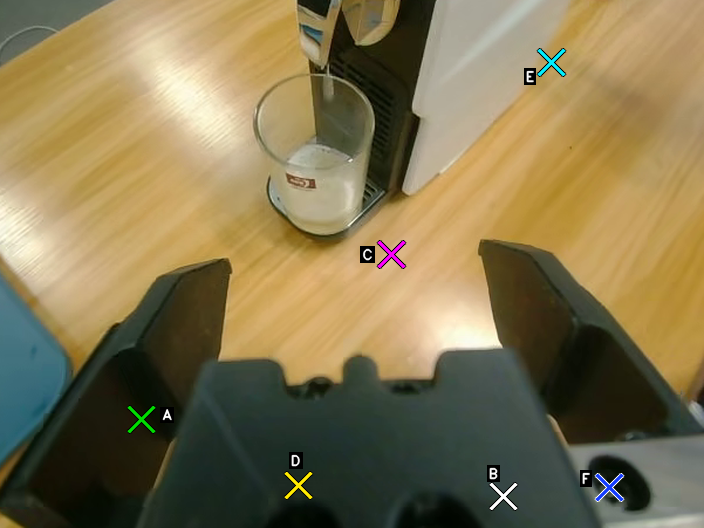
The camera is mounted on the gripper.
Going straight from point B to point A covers 7.6 centimeters.
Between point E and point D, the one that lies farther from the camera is point E.
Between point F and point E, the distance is 47.6 centimeters.
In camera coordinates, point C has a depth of 30.0 centimeters.
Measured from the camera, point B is 3.8 centimeters away.
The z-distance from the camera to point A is 7.7 centimeters.
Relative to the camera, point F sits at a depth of 4.8 centimeters.
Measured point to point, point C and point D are 26.5 centimeters apart.
